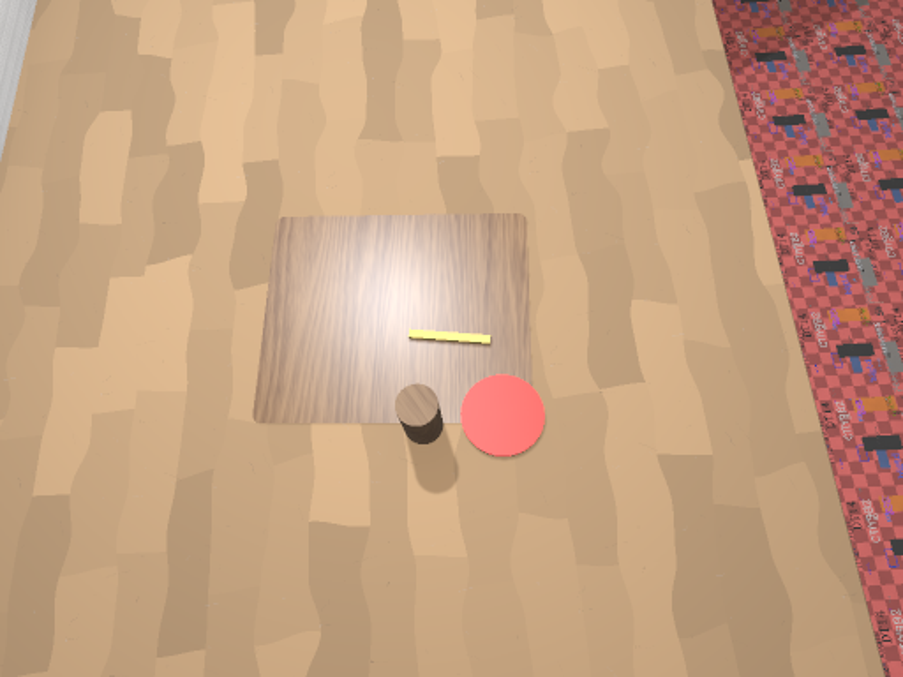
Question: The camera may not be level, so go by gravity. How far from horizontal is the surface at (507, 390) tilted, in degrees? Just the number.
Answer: 0

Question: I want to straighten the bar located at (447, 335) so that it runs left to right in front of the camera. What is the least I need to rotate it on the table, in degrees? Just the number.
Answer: 6

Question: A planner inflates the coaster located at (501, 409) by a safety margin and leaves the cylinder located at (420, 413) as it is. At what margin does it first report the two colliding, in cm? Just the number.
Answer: 1.9

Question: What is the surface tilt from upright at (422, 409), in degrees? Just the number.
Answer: 89

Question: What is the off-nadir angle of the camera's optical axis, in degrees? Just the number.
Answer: 21

